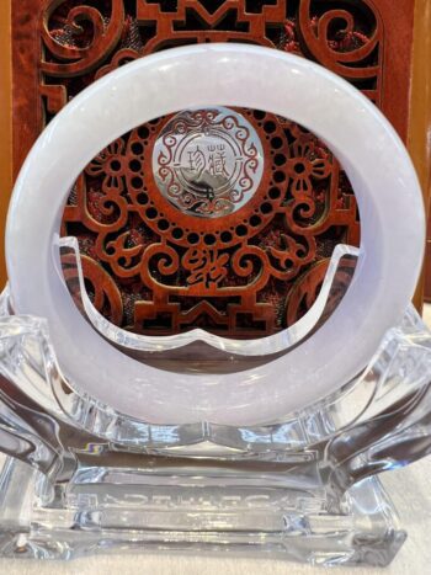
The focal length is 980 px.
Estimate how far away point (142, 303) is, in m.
0.25
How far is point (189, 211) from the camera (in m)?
0.25
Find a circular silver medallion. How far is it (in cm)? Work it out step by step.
Pixel: (208, 161)
Edge pixels: (158, 185), (259, 139)
Size in the image = √((259 − 158)² + (185 − 139)²) = 111 px
Real size ≈ 2.8 cm
Depth = focal length × real size ÷ size in the image = 980 × 2.8 ÷ 111 = 24.7 cm
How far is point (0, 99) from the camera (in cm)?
24.4
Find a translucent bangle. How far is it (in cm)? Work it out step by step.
Pixel: (221, 88)
Edge pixels: (6, 254), (420, 206)
Size in the image = √((420 − 6)² + (254 − 206)²) = 417 px
Real size ≈ 7.1 cm
Depth = focal length × real size ÷ size in the image = 980 × 7.1 ÷ 417 = 16.7 cm
